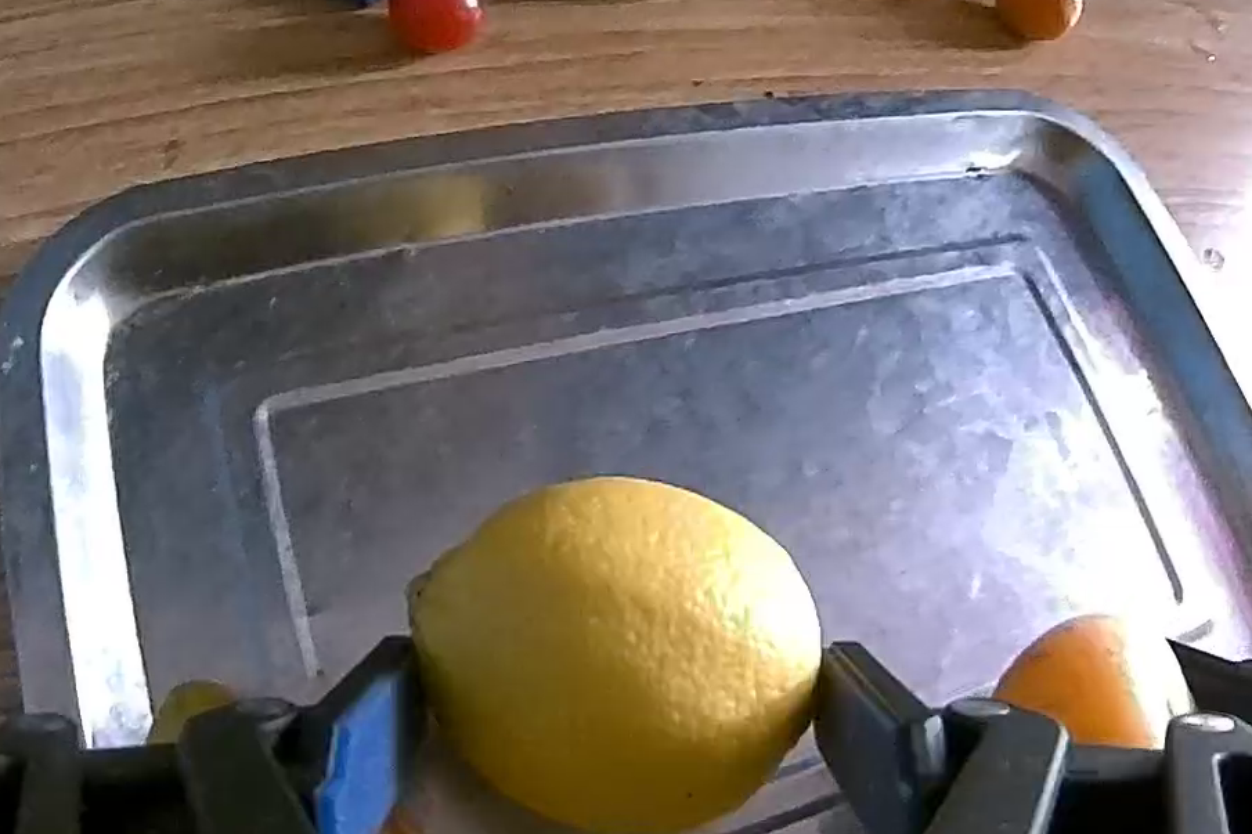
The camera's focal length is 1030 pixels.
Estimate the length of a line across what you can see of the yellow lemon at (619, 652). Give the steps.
Real size ≈ 5.4 cm
Edge pixels: (487, 785), (750, 521)
Apparent size = √((750 - 487)² + (785 - 521)²) = 373 px
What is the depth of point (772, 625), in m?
0.136
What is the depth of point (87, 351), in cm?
19.5
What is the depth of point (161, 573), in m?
0.184
